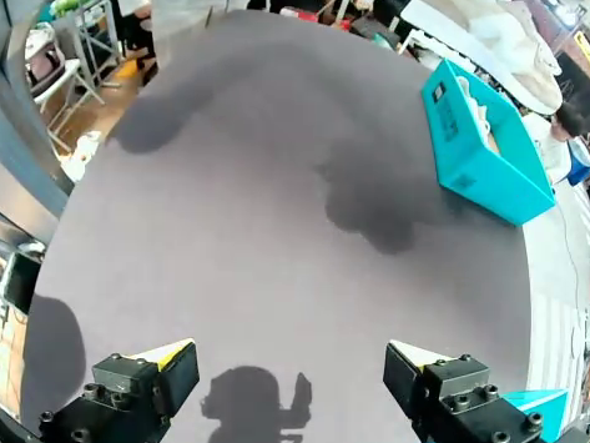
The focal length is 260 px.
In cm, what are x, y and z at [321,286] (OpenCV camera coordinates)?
(3.5, 8.6, 34.3)

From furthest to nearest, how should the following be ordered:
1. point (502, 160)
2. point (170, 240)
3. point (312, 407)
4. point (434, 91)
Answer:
point (434, 91), point (502, 160), point (170, 240), point (312, 407)

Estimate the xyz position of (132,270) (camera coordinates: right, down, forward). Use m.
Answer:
(-0.216, 0.060, 0.298)

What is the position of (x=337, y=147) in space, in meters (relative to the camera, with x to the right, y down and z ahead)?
(0.075, -0.133, 0.455)

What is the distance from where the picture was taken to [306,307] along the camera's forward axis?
0.33 metres

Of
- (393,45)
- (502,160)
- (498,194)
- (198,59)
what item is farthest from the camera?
(393,45)

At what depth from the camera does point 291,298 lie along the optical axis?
328 millimetres

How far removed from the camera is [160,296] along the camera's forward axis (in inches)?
11.55

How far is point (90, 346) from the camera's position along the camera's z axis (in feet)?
0.79

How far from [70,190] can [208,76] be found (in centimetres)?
55.6

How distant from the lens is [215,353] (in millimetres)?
279

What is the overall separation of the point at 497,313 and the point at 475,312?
7.5 cm

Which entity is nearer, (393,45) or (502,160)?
(502,160)

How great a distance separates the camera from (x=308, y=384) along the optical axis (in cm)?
28.4

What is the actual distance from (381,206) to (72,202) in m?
0.51

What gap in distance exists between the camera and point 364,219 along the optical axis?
40.3 cm

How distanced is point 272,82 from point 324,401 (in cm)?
58.0

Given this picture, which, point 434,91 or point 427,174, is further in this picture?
point 434,91

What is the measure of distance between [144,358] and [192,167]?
34.8 cm

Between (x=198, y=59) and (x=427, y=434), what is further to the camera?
(x=198, y=59)

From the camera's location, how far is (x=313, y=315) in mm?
325

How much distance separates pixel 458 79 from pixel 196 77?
0.62 metres

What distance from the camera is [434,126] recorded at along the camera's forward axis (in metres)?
0.53
